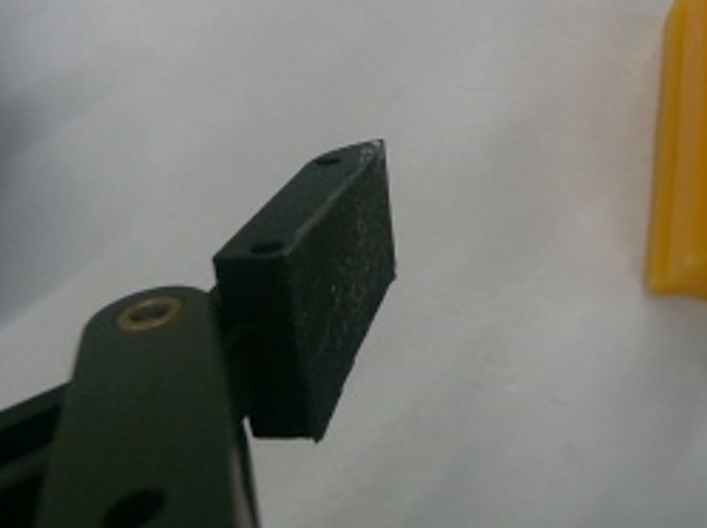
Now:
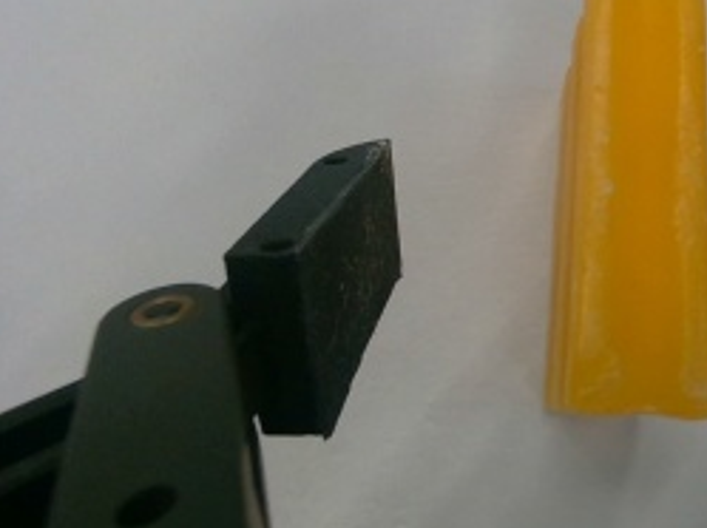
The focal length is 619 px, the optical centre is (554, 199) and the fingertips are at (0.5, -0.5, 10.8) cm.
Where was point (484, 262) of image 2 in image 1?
[590, 161]
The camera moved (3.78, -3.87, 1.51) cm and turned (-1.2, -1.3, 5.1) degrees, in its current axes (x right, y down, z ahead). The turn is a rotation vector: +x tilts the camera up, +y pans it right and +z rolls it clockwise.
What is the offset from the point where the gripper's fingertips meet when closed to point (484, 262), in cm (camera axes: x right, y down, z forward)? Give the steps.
In image 1: (590, 161)
Lens distortion: small
Without the rotation = (590, 161) rotated by (1.2, 1.3, -5.1) degrees = (600, 144)
Disparity in y = 144 - 262 = -118 px
Pixels from centre = 144 - 199 = -55 px
Depth = (focal length * move down - pixels from centre * move ahead) / disparity = (619 * (-3.87) - (-55) * 1.51) / (-118) = (-2395.53 - (-83.05)) / (-118) = -2312.48 / (-118) = 19.6 cm
Right of the camera = (x - centre x) * depth / focal length = (484 - 554) * 19.6 / 619 = -2.2 cm
Down from the camera = (y - centre y) * depth / focal length = (262 - 199) * 19.6 / 619 = 2.0 cm
Offset = (right, down, depth) - fingertips = (-2.2, 2.0, 19.6) - (0.5, -0.5, 10.8) = (-2.7, 2.5, 8.8) cm
Is that point where the fingertips would close? no
